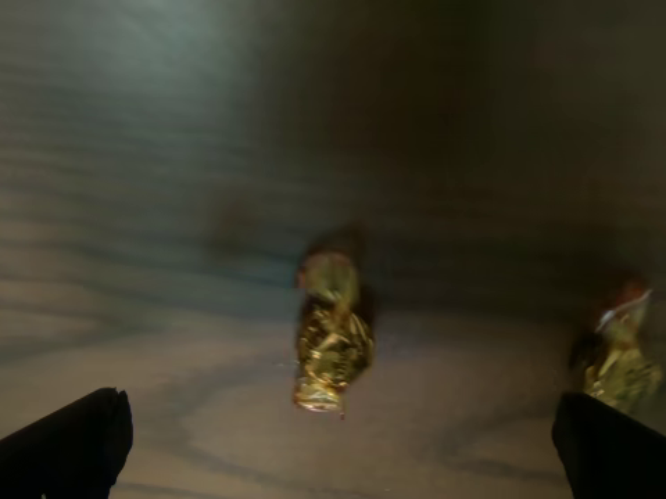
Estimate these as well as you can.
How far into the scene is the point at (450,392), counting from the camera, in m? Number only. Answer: 0.146
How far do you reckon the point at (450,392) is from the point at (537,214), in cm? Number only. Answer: 6.4
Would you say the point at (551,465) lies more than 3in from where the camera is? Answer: Yes.
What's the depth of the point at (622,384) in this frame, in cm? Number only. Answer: 13.4
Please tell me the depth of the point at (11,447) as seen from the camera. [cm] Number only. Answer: 6.8
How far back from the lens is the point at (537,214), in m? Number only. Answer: 0.121
